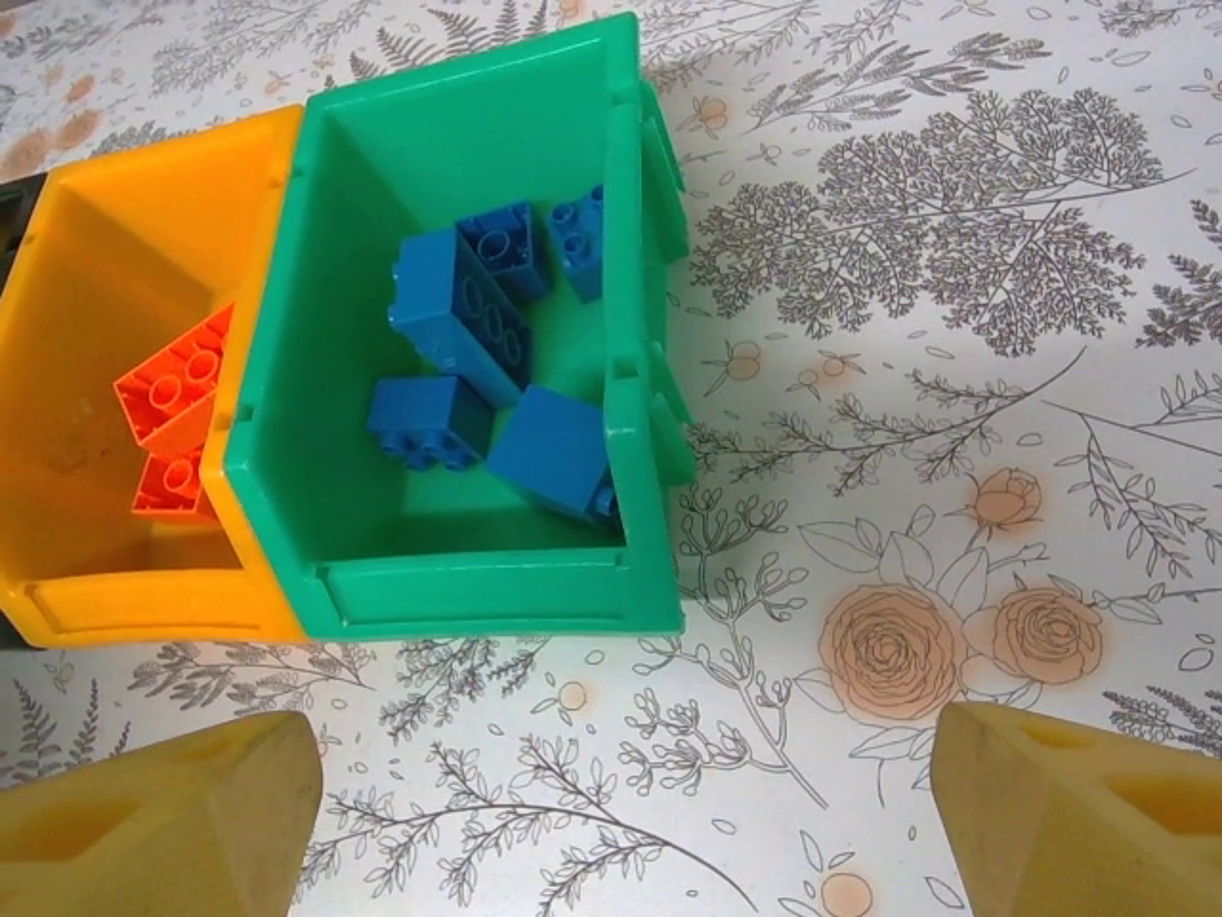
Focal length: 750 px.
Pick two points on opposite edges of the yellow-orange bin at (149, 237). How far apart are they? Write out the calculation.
True size ≈ 18.0 cm
Opposite edges: (149, 147), (152, 638)
Size in pixels = √((152 − 149)² + (638 − 147)²) = 491 px
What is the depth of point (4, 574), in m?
0.253
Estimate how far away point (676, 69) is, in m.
0.320
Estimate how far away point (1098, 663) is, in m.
0.197
